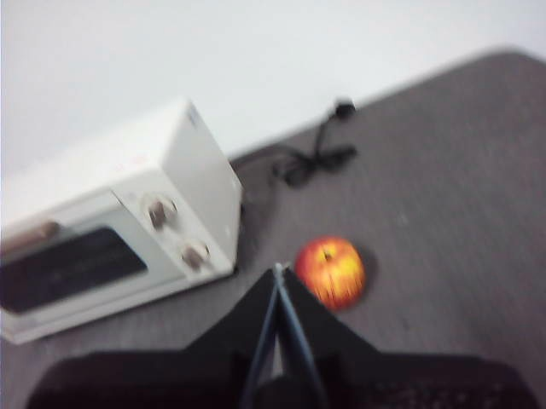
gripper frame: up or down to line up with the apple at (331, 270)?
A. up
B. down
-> B
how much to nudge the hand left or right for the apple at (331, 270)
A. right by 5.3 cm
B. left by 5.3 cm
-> A
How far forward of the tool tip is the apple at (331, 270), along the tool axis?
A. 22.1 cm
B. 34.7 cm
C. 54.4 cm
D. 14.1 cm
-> A
